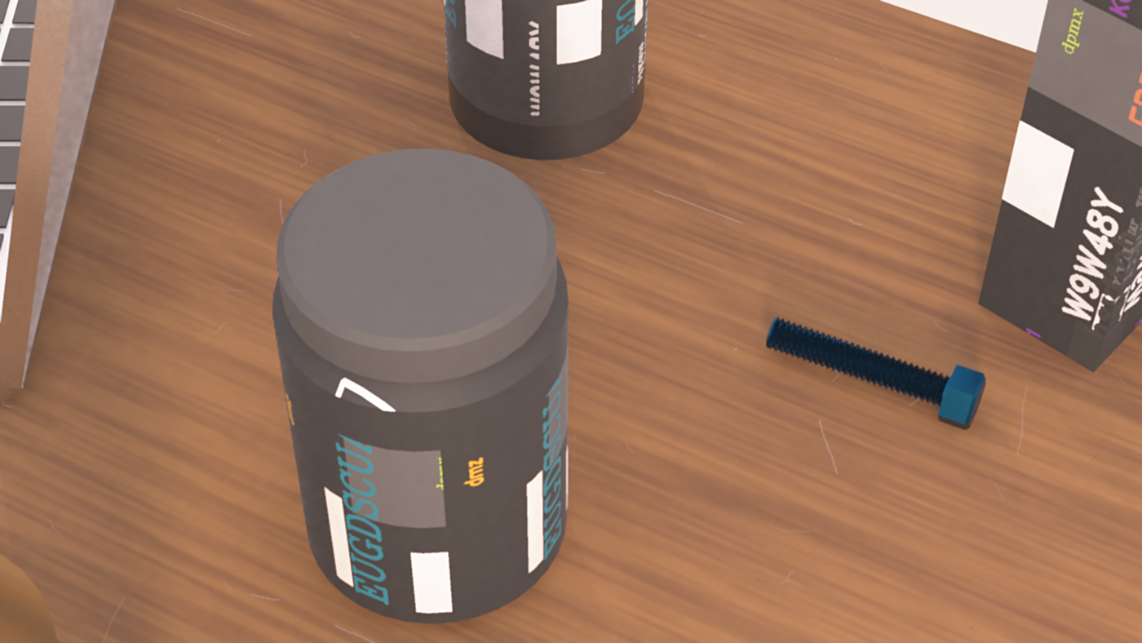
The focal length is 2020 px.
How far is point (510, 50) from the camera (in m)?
0.62
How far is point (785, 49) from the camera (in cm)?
68.7
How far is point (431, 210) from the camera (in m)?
0.48
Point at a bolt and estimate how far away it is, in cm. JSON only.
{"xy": [885, 370], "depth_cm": 57.9}
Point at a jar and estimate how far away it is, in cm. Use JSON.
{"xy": [426, 382], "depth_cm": 45.8}
